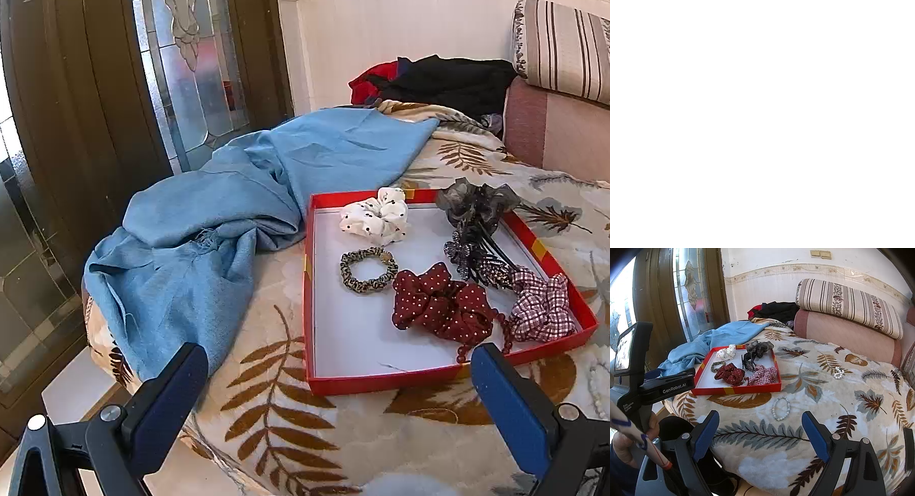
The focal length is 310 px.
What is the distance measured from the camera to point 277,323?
28.9 cm

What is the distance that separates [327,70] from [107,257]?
1.101 metres

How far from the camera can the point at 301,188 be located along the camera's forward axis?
442mm

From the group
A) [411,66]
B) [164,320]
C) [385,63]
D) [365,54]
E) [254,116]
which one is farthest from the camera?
[254,116]

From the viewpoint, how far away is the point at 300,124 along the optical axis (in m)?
0.738

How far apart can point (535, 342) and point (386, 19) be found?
1.085 m

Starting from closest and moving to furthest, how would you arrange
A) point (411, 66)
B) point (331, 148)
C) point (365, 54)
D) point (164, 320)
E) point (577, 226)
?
point (164, 320), point (577, 226), point (331, 148), point (411, 66), point (365, 54)

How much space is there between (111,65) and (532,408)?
1.021m

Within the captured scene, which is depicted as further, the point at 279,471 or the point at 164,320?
the point at 164,320

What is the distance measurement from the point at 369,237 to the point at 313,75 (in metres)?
1.121

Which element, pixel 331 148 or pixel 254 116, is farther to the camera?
pixel 254 116

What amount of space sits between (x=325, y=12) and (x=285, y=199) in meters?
1.017

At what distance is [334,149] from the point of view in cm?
62.2

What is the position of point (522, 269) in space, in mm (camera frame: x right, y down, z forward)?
(207, 19, 245)

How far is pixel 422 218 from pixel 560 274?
0.628 feet

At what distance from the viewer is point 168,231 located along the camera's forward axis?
382 mm

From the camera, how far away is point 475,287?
23.8 cm

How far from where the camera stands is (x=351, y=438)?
0.195 meters

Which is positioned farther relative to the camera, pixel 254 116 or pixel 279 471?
pixel 254 116

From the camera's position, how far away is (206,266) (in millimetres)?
305

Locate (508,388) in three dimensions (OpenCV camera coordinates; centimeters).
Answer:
(6.0, 4.2, 7.2)

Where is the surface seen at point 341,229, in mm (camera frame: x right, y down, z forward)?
(43, -22, 364)

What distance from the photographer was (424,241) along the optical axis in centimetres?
34.3
